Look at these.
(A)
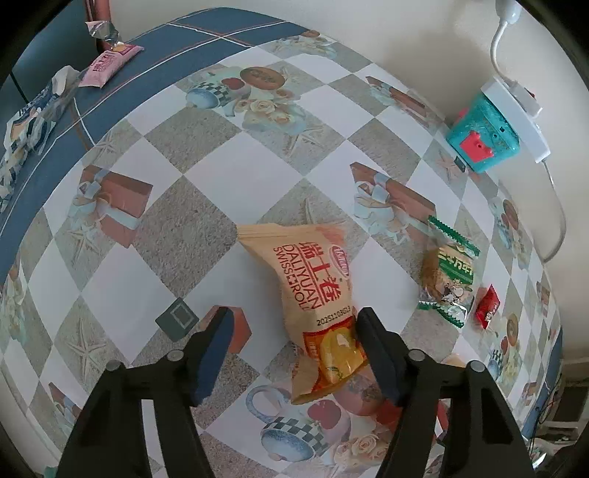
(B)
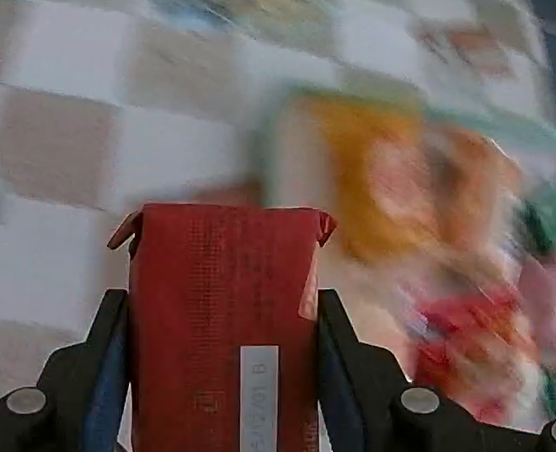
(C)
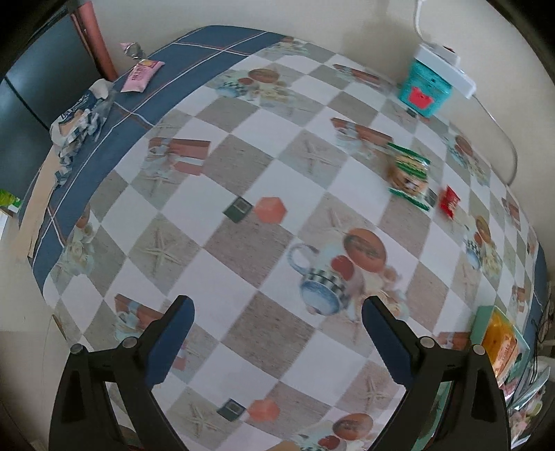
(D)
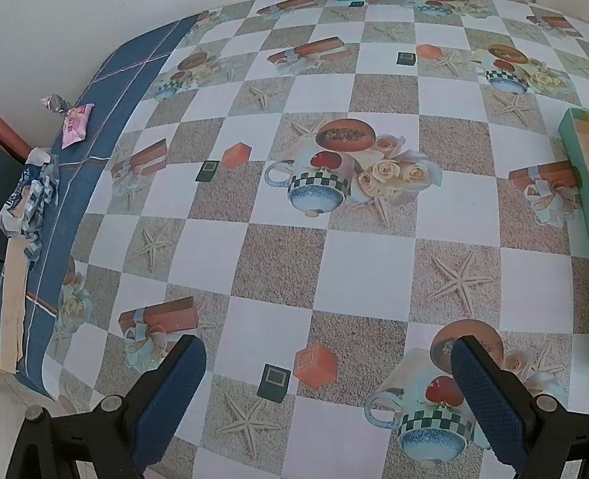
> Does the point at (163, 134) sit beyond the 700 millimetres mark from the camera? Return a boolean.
false
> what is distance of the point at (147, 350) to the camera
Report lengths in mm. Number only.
238
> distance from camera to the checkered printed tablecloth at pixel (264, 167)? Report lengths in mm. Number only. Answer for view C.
222
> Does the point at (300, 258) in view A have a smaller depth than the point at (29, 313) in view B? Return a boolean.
true
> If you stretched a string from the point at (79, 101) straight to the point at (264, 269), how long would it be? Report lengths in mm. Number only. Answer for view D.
619
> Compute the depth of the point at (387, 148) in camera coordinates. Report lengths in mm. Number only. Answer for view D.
249
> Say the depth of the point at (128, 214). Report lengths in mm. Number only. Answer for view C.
201
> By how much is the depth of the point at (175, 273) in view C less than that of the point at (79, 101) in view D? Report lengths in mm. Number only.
319
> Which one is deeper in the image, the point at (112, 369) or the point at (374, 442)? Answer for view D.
point at (112, 369)
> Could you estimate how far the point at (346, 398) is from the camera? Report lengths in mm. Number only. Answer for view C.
164
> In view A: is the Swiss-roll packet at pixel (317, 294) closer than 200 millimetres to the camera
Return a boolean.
true
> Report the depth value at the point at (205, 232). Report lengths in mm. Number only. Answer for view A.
140
